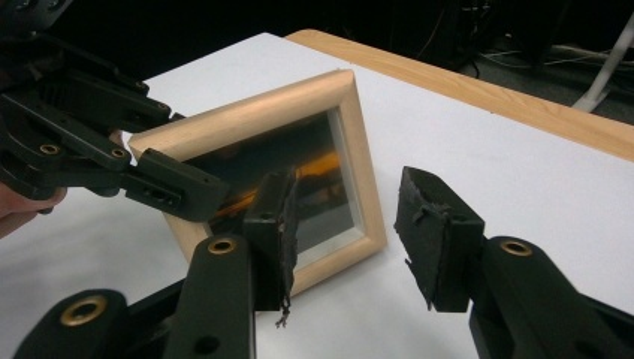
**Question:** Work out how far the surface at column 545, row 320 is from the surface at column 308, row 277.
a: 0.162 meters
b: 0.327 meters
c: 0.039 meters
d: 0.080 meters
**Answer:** a

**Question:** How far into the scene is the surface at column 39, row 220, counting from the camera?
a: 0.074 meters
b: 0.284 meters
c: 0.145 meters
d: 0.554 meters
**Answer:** b

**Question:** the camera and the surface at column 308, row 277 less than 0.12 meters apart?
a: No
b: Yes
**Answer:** a

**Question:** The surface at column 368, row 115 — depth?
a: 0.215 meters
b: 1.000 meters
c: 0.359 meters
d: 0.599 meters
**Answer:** c

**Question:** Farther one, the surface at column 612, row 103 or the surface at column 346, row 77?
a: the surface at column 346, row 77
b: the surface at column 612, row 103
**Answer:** b

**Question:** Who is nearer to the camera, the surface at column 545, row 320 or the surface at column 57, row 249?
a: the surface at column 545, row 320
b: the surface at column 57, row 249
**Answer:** a

